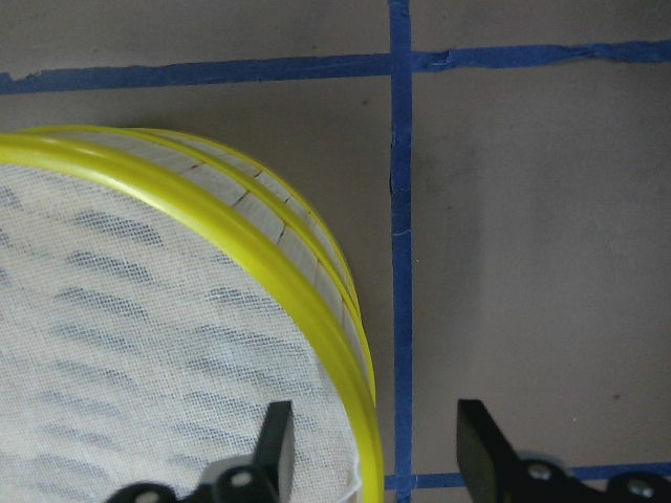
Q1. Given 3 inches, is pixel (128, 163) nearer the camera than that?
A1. No

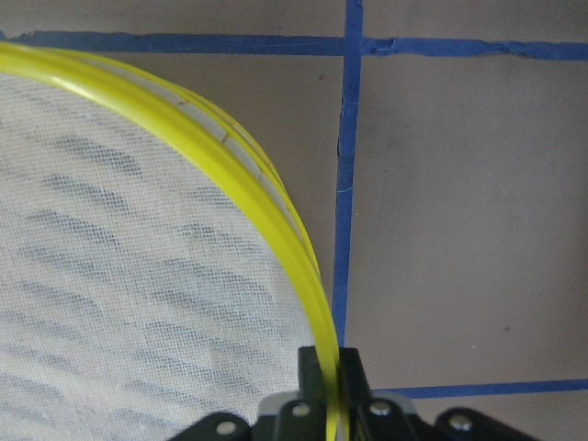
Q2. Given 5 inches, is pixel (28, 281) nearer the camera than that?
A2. No

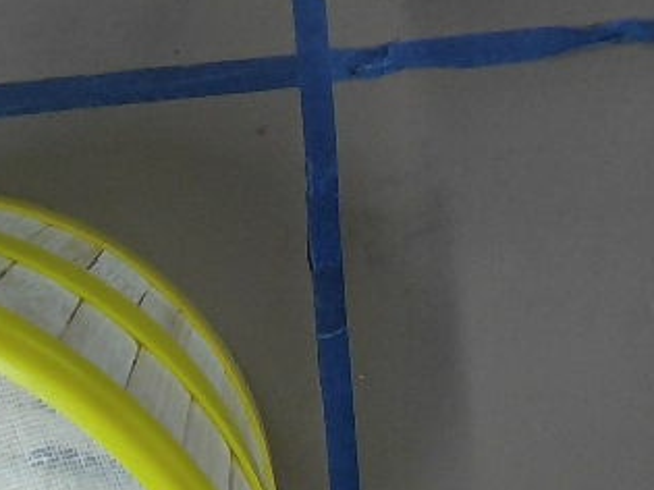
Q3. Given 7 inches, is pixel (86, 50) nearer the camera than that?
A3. No

